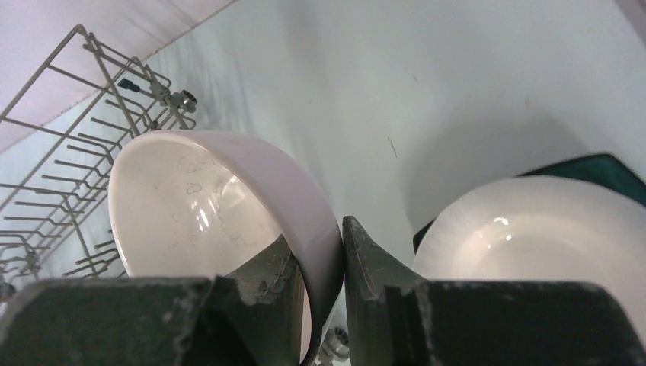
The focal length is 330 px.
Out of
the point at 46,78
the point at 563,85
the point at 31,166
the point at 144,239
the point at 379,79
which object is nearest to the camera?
the point at 144,239

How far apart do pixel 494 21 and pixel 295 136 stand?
0.26 m

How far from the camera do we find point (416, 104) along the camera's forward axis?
14.50 inches

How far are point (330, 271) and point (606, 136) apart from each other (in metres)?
0.32

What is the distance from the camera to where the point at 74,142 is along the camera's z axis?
59.3 cm

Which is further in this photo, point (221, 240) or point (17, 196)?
point (17, 196)

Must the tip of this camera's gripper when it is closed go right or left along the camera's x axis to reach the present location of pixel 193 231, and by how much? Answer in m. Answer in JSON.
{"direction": "left", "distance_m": 0.069}

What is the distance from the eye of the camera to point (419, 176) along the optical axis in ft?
1.16

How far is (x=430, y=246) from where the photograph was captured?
27.2cm

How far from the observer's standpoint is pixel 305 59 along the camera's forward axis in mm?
434

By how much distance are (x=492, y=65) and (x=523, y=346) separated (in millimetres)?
380

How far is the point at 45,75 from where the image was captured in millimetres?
546

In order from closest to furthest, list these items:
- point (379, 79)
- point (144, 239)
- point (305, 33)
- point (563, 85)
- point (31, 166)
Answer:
point (144, 239) → point (563, 85) → point (379, 79) → point (305, 33) → point (31, 166)

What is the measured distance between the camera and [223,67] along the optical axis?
486 millimetres

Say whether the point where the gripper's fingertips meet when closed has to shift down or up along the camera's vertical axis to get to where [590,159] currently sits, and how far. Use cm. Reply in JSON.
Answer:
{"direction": "up", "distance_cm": 3.7}

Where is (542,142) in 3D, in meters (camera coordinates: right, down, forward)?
(0.210, -0.039, 0.315)

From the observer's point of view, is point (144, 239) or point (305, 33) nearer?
point (144, 239)

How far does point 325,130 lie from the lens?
40.5 centimetres

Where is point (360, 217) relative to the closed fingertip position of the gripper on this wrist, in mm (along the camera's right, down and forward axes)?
(40, 20, 220)

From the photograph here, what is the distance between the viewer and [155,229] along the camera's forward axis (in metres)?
0.16

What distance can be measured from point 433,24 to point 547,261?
0.28m

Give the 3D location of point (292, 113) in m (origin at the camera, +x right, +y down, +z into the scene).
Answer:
(-0.043, -0.090, 0.427)

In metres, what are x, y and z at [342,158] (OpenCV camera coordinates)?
(0.019, -0.029, 0.390)

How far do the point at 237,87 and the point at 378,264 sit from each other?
1.431ft

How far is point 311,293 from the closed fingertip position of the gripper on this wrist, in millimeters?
50

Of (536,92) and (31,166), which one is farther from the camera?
(31,166)

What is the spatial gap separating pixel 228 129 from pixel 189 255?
0.32 metres
